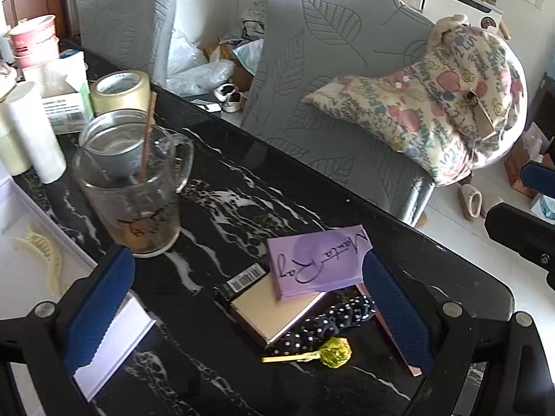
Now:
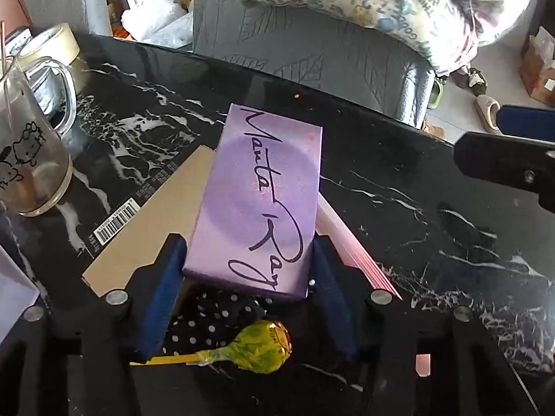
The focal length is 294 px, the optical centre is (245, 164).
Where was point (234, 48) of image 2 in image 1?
[281, 133]
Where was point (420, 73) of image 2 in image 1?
[424, 184]
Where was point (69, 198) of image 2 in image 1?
[177, 249]
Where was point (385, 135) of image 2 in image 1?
[401, 236]
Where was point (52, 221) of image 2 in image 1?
[160, 264]
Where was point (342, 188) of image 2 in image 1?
hidden
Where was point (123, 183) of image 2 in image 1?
[228, 245]
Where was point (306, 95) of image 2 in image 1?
[353, 200]
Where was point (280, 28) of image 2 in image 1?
[325, 128]
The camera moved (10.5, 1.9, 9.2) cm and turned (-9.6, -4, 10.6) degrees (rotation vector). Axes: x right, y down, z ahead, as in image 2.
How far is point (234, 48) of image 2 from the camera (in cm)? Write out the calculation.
Match in image 1: (281, 133)
Lens distortion: too large to triangulate
Depth by eye ≈ 44.4 cm
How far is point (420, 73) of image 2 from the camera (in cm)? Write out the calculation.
Match in image 1: (424, 184)
Lens distortion: too large to triangulate
Depth by eye ≈ 30.5 cm
